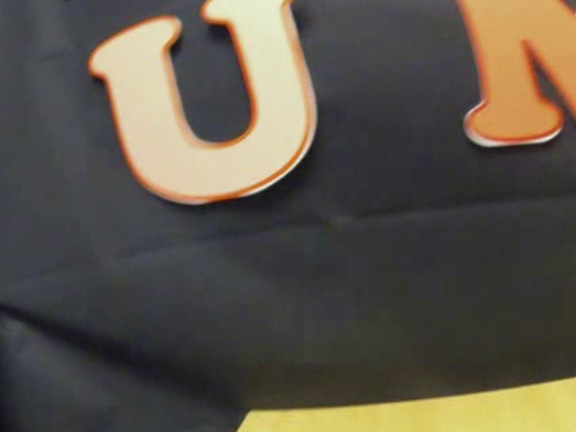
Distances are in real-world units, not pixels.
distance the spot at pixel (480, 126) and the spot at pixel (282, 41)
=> about 27.2 cm
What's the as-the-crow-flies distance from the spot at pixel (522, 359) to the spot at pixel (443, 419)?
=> about 16.2 cm
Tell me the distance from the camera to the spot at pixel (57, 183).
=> about 64.3 cm
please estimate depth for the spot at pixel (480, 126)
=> about 49.9 cm
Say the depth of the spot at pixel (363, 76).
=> about 52.0 cm
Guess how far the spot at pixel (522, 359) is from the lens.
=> about 56.2 cm
